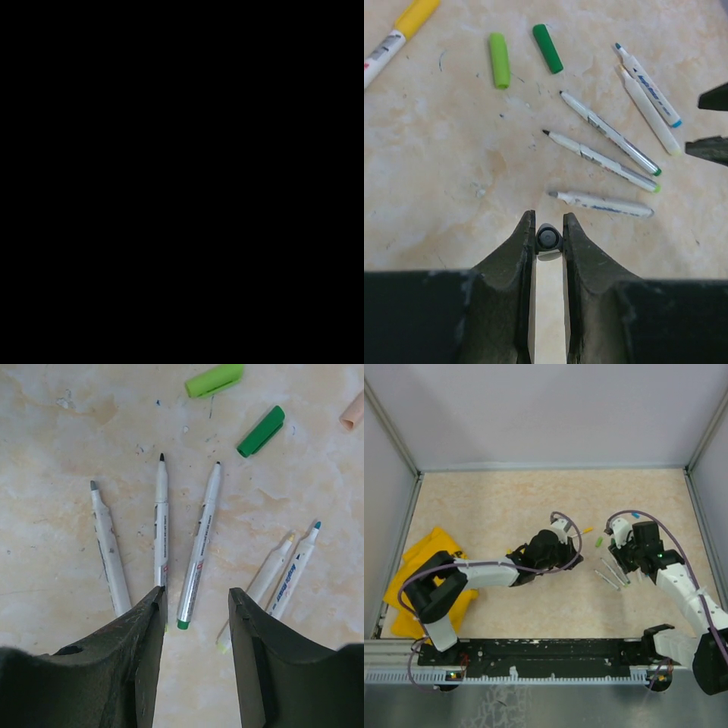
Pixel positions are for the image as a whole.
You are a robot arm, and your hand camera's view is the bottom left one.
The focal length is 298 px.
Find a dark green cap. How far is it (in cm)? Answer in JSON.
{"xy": [261, 431], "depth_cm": 21.5}
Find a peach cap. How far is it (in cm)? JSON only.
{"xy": [359, 409], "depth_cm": 22.6}
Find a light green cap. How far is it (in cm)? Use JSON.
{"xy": [214, 379], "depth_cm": 20.2}
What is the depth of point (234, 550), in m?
0.237
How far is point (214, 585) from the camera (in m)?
0.240
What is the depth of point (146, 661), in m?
0.090
